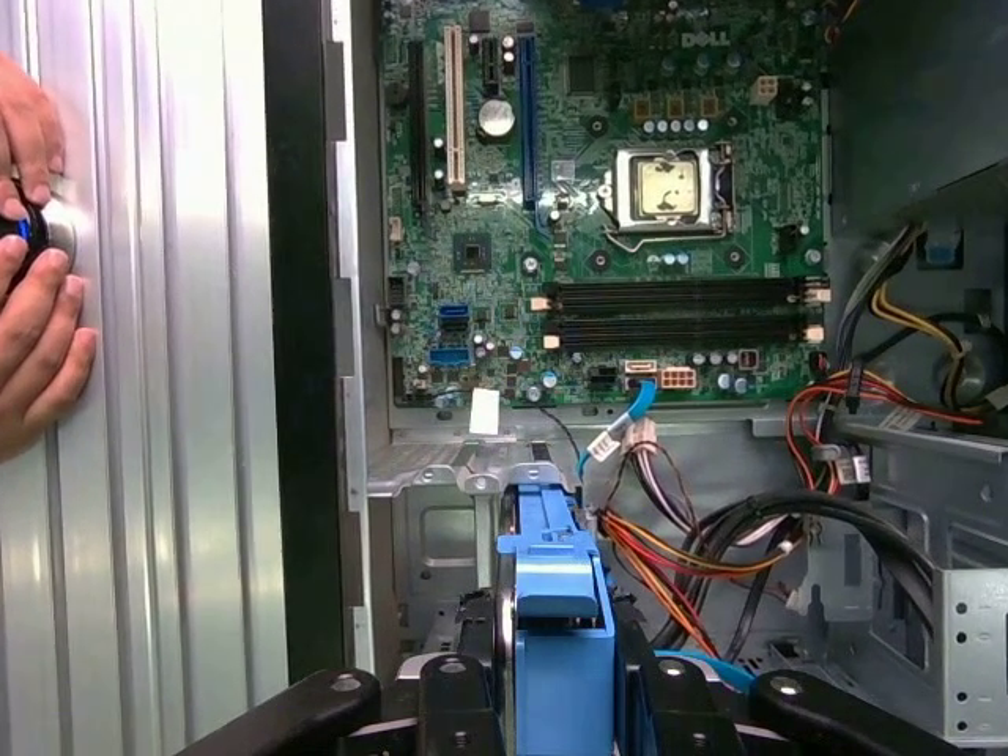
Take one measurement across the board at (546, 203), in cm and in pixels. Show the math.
True size ≈ 24.7 cm
Edge pixels: (386, 203), (822, 203)
Size in the image = 822 − 386 = 436 px
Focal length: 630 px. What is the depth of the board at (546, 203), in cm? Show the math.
Distance from the camera = focal length × true size ÷ size in the image = 630 × 24.7 ÷ 436 = 35.7 cm
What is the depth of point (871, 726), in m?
0.09
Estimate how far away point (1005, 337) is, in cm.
35.0
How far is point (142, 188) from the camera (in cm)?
37.2
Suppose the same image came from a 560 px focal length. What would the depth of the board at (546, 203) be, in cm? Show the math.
Distance from the camera = focal length × true size ÷ size in the image = 560 × 24.7 ÷ 436 = 31.7 cm
